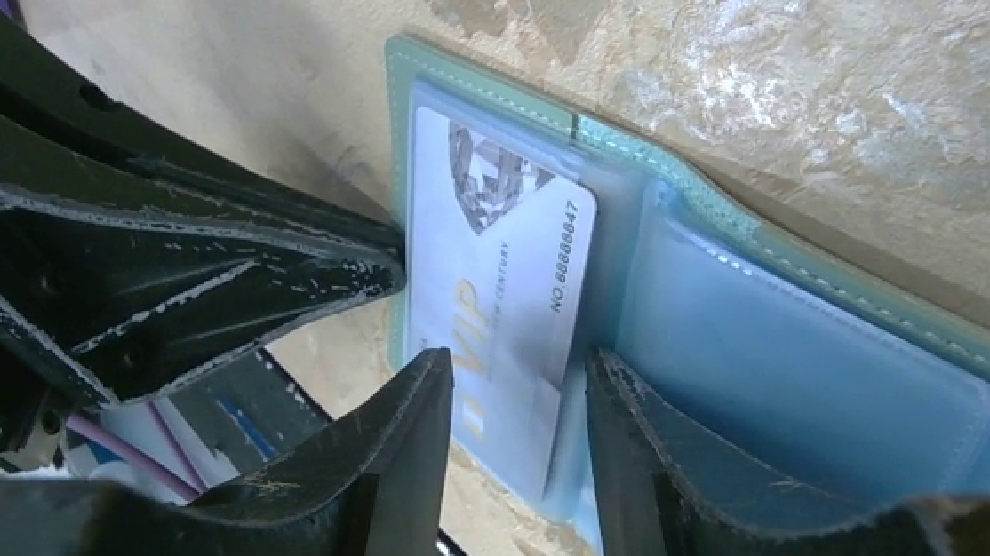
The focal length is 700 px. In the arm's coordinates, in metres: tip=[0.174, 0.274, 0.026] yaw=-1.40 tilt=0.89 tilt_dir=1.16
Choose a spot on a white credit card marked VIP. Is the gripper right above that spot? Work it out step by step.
White credit card marked VIP: pixel (502, 226)
Spot straight below the gripper: (535, 354)
Error right in the picture ≈ -0.010 m
Error up in the picture ≈ 0.027 m
Picture right, in the arm's axes = (cos(yaw), sin(yaw)) = (cos(-1.40), sin(-1.40)) = (0.170, -0.985)
Picture up, in the arm's axes = (-sin(yaw), cos(yaw)) = (0.985, 0.170)
Move = error right × picture right + error up × picture up = -0.010 × (0.170, -0.985) + 0.027 × (0.985, 0.170) = (0.025, 0.014) m
Target = tip + move = (0.174, 0.274) + (0.025, 0.014) = (0.199, 0.288) m
Length of the move = √(0.025² + 0.014²) = 0.029 m
Lined up (within 0.02 m)? 0.029 ≥ 0.02, so no
